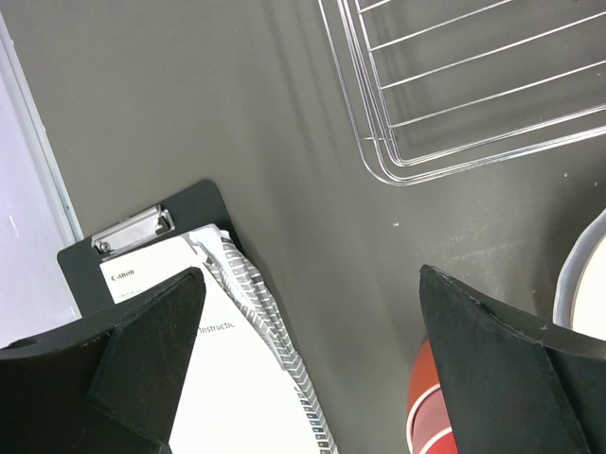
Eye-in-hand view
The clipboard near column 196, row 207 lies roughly twenty-four centimetres from the fingertips.
